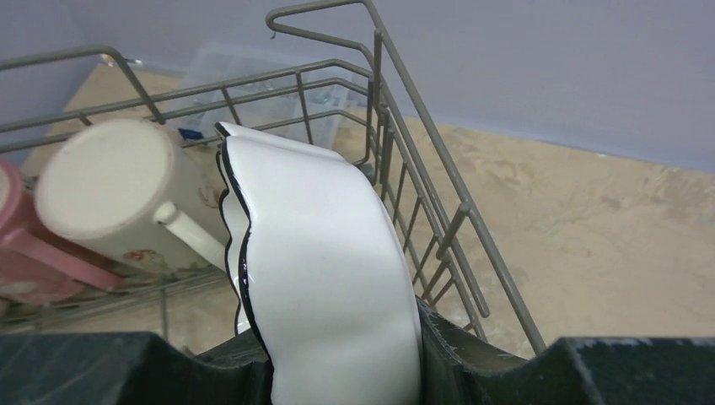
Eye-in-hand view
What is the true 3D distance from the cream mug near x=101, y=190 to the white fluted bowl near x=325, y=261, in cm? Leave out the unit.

24.4

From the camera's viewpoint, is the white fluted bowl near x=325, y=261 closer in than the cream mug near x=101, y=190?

yes

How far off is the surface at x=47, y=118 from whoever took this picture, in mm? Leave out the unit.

278

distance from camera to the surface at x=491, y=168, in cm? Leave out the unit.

45.0

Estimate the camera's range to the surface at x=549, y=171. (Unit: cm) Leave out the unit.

45.0

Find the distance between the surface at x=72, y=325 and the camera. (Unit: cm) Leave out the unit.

33.3

